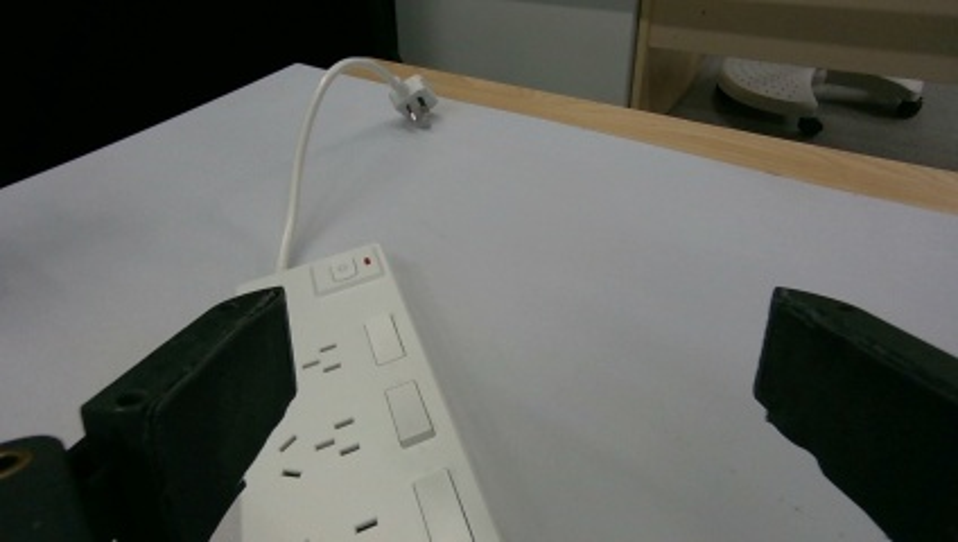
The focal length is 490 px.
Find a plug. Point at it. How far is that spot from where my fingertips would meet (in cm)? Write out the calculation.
Where the fingertips would meet: at (517, 299), depth ≈ 11.2 cm
Plug: at (414, 98), depth ≈ 43.2 cm
Forward = object depth − fingertip depth = 43.2 − 11.2 = 32.0 cm
Right of the fingertips ≈ -6.5 cm
Down from the fingertips ≈ -15.8 cm
Total distance = √(forward² + right² + down²) = √(32.0² + (-6.5)² + (-15.8)²) = 36.3 cm
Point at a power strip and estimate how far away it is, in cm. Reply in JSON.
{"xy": [360, 475], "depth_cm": 18.5}
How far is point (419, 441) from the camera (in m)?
0.19
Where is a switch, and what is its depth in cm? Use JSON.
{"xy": [410, 416], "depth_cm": 20.0}
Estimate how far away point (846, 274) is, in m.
0.27
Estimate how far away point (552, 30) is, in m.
1.39
